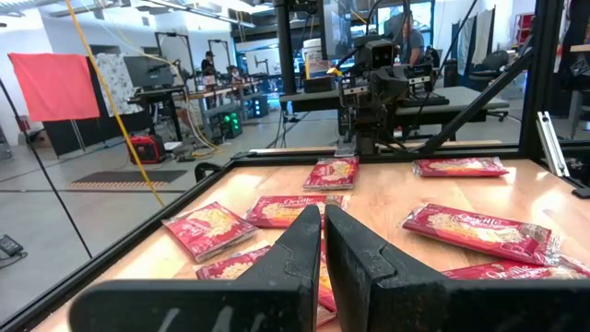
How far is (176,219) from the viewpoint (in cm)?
53.0

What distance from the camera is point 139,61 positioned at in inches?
163.55

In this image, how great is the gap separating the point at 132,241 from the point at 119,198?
300.5 centimetres

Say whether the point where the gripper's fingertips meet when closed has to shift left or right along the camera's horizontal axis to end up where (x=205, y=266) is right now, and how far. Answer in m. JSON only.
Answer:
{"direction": "left", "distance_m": 0.135}

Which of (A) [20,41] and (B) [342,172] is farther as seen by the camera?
(A) [20,41]

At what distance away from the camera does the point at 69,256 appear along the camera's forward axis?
6.840ft

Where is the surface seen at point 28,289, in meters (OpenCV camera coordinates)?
(-1.626, 0.727, 1.788)

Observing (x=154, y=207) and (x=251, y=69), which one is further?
(x=251, y=69)

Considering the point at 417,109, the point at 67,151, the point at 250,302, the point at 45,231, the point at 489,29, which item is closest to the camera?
the point at 250,302

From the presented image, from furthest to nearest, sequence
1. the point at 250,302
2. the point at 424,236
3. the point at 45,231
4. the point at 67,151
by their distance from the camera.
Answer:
1. the point at 67,151
2. the point at 45,231
3. the point at 424,236
4. the point at 250,302

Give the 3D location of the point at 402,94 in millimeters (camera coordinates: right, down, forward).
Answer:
(184, -130, 522)

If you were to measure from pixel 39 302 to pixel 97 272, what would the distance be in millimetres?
70

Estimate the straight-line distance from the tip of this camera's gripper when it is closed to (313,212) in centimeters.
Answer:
1.3

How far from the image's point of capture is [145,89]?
4.238 m

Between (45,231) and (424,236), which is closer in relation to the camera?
(424,236)

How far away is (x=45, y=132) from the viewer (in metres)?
5.202

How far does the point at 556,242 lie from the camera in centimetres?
37.2

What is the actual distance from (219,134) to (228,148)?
32.78 inches

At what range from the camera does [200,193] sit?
66.5 centimetres

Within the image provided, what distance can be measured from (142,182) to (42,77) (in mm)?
2870

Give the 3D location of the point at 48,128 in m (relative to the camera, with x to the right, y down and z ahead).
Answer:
(-4.172, -0.672, 4.949)

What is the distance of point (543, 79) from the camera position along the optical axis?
604 mm

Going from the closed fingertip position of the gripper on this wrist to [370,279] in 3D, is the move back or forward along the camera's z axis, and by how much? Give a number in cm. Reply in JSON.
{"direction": "back", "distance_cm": 4.7}

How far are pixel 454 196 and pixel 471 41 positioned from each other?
5251 mm

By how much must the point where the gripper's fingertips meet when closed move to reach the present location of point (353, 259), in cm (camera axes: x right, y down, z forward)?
(0.4, 0.3, -3.6)

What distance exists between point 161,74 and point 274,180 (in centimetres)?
433.0

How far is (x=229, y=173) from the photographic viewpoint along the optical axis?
784 mm
